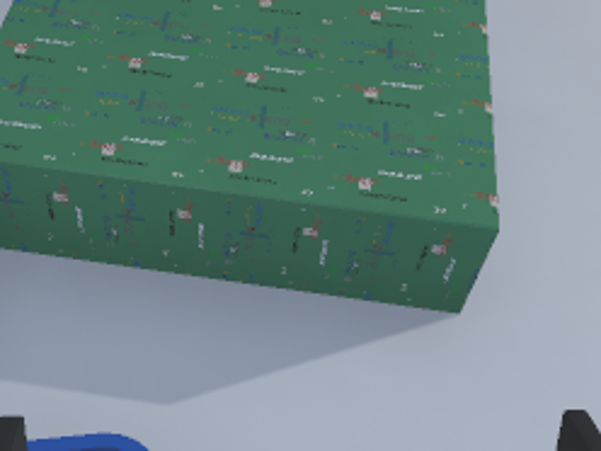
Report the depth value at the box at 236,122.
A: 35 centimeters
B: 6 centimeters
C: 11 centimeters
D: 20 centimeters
A
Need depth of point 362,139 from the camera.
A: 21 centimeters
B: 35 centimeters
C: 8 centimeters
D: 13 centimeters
B
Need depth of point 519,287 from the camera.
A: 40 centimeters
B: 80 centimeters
A
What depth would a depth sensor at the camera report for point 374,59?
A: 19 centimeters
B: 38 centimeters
B
